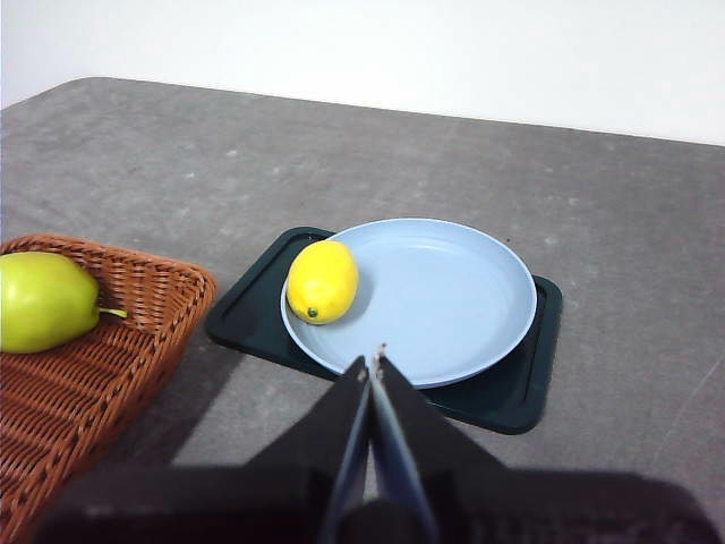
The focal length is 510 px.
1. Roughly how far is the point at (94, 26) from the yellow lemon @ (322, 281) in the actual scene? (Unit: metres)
0.782
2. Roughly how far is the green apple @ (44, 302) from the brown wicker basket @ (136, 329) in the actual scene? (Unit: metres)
0.069
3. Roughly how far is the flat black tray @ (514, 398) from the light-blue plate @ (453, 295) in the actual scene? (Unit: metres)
0.104
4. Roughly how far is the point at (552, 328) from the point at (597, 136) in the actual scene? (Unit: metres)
0.389
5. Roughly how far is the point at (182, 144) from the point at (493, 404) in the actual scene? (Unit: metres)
0.553
